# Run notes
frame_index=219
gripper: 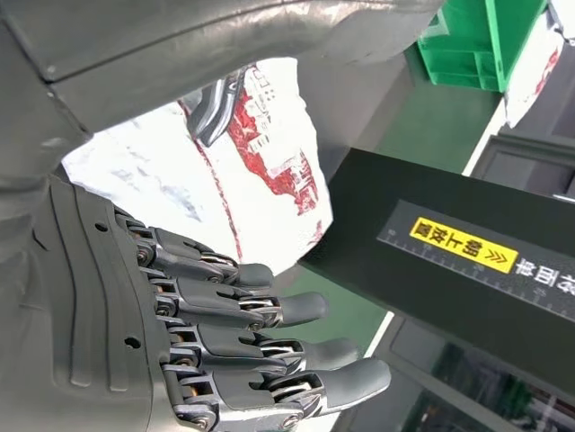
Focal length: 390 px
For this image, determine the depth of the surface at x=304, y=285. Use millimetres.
Depth: 505 millimetres.

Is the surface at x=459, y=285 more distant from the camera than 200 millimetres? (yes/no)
Yes.

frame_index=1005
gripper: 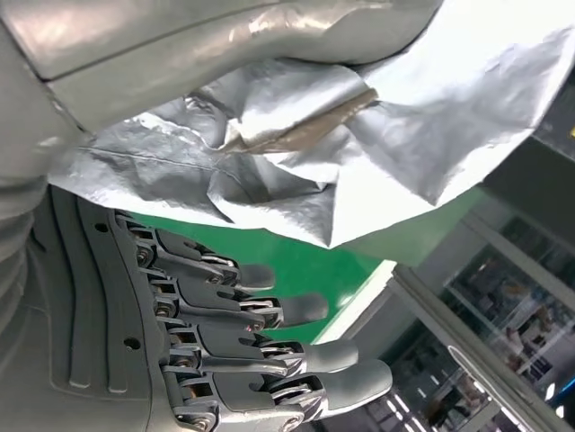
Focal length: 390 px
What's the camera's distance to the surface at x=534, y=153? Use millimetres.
About 295 millimetres from the camera.

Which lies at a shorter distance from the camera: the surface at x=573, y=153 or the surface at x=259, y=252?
The surface at x=573, y=153 is nearer the lens.

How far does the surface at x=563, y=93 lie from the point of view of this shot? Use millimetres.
About 291 millimetres.

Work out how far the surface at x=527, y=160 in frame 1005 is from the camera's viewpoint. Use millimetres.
Estimated at 297 millimetres.

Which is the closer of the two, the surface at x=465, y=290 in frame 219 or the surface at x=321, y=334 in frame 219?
The surface at x=465, y=290 in frame 219, by the look of it.

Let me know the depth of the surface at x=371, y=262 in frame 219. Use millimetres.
368 millimetres or so.

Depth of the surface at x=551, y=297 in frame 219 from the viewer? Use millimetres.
I'd say 281 millimetres.

